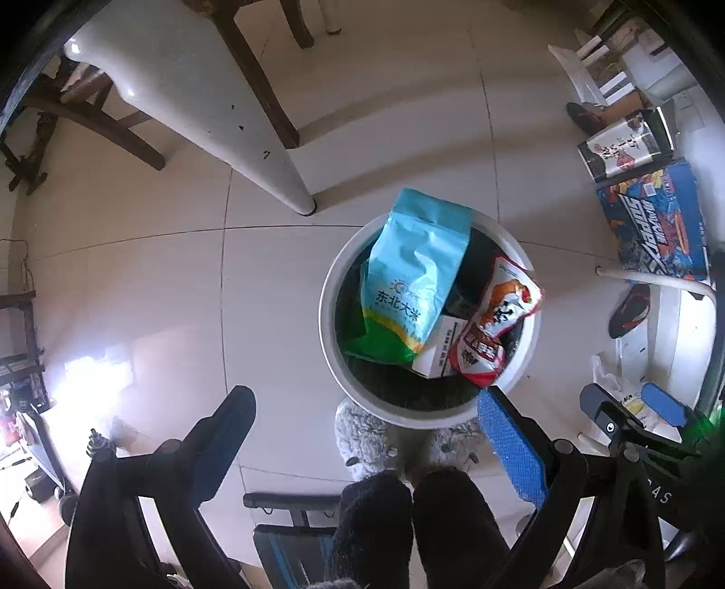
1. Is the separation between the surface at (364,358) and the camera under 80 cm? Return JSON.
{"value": true}
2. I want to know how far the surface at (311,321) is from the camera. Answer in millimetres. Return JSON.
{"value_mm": 584}
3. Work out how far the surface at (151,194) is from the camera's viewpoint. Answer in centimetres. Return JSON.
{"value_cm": 56}
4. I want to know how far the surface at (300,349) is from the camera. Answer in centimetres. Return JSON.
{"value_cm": 59}
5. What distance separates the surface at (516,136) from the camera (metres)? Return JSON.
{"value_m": 0.53}
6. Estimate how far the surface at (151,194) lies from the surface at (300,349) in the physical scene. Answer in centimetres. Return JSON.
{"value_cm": 64}
